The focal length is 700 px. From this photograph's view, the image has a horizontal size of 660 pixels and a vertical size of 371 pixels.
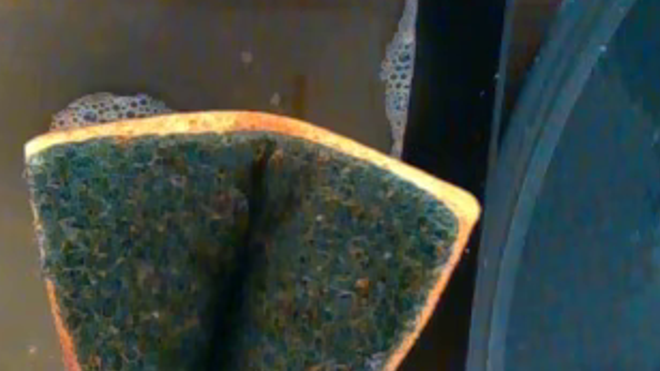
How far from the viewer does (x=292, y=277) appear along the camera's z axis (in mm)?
84

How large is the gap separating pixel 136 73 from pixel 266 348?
9.6 centimetres

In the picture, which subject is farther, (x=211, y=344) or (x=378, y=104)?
(x=378, y=104)

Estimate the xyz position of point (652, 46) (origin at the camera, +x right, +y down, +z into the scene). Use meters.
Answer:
(0.075, -0.033, 0.182)

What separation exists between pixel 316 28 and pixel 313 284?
0.316 feet

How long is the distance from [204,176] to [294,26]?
90mm

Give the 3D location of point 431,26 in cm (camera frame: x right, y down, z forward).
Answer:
(2.2, -3.5, 16.5)

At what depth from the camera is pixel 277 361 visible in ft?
0.27

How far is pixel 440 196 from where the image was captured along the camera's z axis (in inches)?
3.41

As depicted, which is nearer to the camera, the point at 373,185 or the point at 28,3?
the point at 373,185

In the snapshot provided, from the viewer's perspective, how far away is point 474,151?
142 millimetres

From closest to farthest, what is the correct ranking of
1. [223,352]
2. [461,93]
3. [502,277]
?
1. [223,352]
2. [461,93]
3. [502,277]

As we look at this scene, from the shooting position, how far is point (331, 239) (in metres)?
0.08

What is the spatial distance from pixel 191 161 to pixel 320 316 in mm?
24

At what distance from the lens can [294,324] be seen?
0.272ft

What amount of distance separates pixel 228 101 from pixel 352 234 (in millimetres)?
86

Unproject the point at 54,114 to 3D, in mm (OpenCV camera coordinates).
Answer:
(-63, -17, 154)

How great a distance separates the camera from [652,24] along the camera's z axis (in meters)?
0.18

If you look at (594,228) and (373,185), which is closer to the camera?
(373,185)

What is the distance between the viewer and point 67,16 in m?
0.15

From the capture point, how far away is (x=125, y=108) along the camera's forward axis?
0.515 ft

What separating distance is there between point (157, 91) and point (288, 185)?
84 mm

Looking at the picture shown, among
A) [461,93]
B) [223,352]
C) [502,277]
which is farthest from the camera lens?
[502,277]
